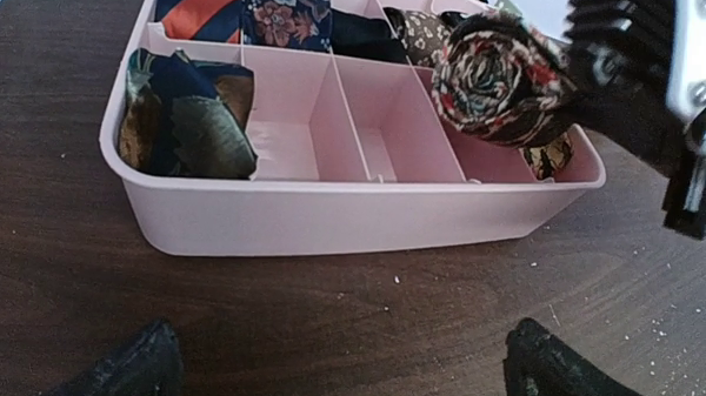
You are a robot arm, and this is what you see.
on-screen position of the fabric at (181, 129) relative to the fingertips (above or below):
above
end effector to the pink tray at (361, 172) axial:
11.4 cm
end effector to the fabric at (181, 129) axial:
8.5 cm
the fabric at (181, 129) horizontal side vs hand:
left
